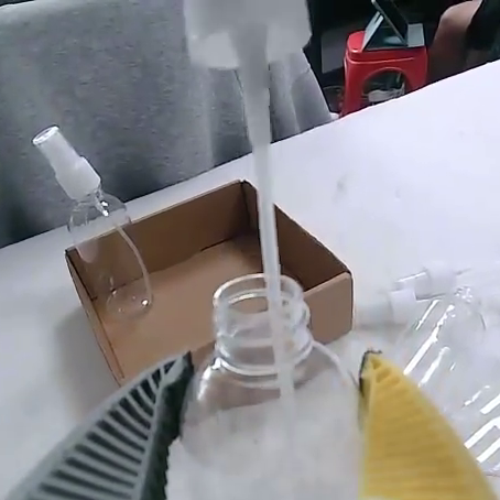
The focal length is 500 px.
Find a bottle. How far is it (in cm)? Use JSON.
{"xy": [100, 214], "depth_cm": 32.5}
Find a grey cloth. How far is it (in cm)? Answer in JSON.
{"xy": [100, 68], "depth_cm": 44.1}
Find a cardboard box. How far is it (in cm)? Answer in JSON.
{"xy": [197, 245], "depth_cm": 41.7}
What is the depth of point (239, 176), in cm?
51.2
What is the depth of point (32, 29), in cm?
40.3
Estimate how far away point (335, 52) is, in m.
1.54
